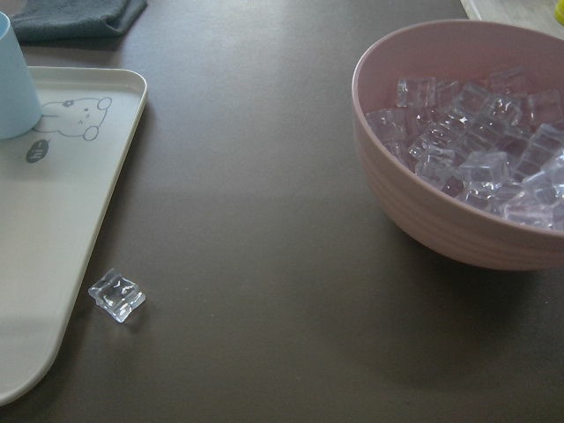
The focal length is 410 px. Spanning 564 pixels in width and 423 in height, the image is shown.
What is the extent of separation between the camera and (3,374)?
23.4 cm

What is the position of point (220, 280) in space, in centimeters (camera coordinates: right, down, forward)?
(-4.1, 4.5, 27.5)

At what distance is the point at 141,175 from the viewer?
33.0cm

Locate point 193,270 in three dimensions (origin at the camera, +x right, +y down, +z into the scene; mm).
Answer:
(-61, 38, 279)

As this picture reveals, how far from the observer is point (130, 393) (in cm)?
23.1

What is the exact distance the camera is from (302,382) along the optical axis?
237 mm

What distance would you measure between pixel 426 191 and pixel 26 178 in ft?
0.984

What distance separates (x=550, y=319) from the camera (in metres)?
0.264

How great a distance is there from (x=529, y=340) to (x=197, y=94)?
335 mm

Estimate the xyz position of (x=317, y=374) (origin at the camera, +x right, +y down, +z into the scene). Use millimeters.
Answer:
(21, 94, 240)

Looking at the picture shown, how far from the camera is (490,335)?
0.257m

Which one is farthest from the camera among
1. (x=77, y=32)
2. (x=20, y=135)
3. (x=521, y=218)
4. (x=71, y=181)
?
(x=77, y=32)

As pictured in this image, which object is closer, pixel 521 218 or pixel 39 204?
pixel 521 218

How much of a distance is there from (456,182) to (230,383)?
186mm

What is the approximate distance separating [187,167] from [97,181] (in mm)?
70

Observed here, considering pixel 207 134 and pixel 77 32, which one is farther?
pixel 77 32

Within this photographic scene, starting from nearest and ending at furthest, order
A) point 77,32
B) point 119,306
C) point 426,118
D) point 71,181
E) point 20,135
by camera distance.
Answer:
point 119,306 < point 426,118 < point 71,181 < point 20,135 < point 77,32

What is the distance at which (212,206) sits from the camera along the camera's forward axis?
0.313 m

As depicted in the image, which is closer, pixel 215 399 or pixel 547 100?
pixel 215 399

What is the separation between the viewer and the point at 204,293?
269 mm

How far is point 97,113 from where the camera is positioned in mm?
372

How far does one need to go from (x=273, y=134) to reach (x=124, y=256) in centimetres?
16.3

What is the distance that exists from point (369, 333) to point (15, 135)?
0.330 meters
